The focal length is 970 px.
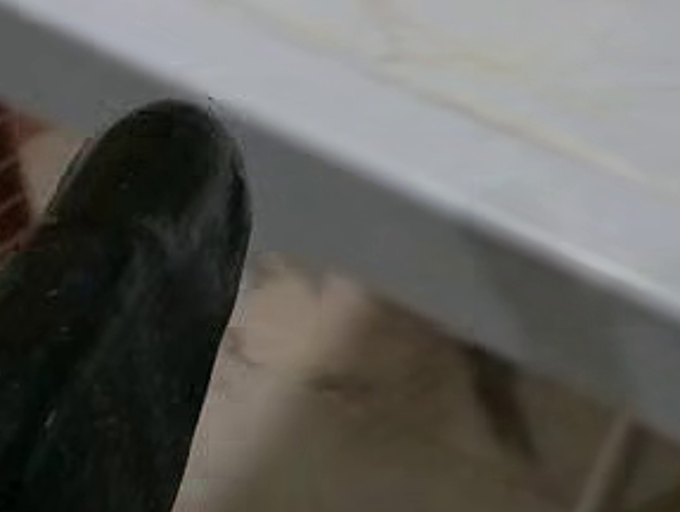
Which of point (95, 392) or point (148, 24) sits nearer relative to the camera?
point (95, 392)

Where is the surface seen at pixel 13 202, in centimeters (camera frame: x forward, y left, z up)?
(99.8, 31.7, 5.6)

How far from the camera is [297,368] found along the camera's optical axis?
3.378 ft

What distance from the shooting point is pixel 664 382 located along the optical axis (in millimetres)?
203

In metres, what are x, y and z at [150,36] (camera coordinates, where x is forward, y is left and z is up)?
(0.255, 0.049, 0.057)

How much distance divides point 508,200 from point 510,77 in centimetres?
4.6

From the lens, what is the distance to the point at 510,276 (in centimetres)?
21.4

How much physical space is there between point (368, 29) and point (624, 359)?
113 millimetres

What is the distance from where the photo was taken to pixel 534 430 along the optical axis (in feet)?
3.21

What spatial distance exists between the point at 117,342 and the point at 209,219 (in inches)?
0.87

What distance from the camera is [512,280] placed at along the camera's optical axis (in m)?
0.21

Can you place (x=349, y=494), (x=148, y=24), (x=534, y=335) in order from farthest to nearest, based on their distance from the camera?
(x=349, y=494) → (x=148, y=24) → (x=534, y=335)

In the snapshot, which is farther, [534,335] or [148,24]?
[148,24]

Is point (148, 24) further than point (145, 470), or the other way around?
point (148, 24)

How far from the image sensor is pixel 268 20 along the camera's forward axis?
0.856 ft

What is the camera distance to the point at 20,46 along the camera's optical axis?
10.63 inches

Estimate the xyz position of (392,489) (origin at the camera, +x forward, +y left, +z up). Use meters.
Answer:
(0.944, -0.051, -0.217)

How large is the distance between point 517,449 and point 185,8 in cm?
77.8

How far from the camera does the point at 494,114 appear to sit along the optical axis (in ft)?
0.78

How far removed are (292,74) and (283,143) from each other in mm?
23

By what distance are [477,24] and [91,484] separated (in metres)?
0.22

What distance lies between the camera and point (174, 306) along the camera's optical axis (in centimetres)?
8.2

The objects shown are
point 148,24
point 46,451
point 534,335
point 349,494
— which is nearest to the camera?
point 46,451
